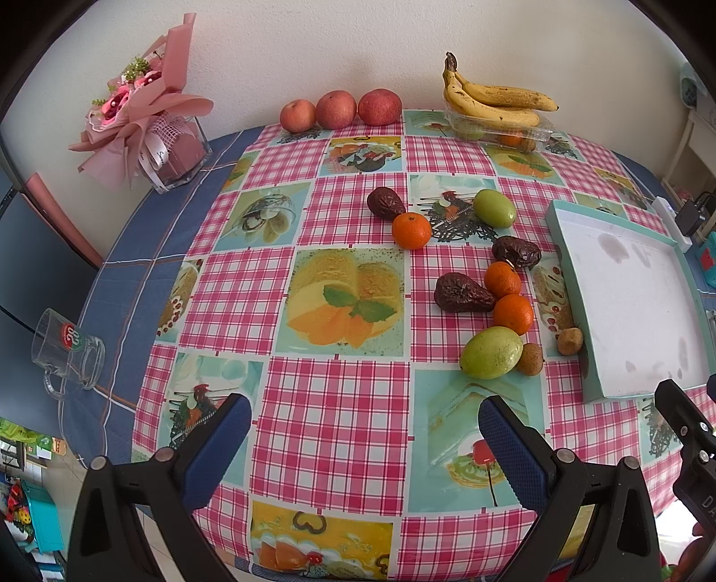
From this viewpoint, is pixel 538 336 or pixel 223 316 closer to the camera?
pixel 538 336

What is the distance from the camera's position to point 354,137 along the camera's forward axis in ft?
1.232

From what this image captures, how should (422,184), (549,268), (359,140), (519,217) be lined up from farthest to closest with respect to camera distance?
(359,140)
(422,184)
(519,217)
(549,268)

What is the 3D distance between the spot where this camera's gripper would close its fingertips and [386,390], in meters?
0.080

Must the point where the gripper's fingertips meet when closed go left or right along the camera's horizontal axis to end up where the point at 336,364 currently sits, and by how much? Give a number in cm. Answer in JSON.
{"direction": "left", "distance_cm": 2.1}

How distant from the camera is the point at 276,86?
1.280 ft

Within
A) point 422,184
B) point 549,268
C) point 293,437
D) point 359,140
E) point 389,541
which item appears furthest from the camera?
point 359,140

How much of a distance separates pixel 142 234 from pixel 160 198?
0.105m

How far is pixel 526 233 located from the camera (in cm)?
25.9

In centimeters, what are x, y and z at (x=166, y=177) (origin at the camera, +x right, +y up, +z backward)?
(-38.6, 27.1, -38.7)

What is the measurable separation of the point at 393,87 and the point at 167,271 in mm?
499

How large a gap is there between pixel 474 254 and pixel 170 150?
18.61 inches

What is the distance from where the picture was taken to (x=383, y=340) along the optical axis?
0.736 ft

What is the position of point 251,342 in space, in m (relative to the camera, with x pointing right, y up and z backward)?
(-0.102, -0.025, -0.238)

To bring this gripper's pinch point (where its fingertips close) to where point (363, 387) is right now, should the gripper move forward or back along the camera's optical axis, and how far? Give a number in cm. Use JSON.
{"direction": "forward", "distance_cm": 7.8}

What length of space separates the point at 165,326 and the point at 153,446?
0.451 feet

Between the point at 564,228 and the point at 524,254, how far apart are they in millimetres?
113

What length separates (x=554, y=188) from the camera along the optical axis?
279 mm

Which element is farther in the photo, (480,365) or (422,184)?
(422,184)

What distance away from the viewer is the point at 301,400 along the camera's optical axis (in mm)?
209

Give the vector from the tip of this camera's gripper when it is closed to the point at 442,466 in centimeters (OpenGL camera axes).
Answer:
(5.8, -7.4, -4.1)

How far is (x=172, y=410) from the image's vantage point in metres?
0.212

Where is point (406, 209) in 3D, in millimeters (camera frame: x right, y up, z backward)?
(49, 119, -291)

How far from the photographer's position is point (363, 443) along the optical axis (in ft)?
0.613

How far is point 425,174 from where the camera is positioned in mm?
309

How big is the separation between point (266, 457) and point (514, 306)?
0.750 feet
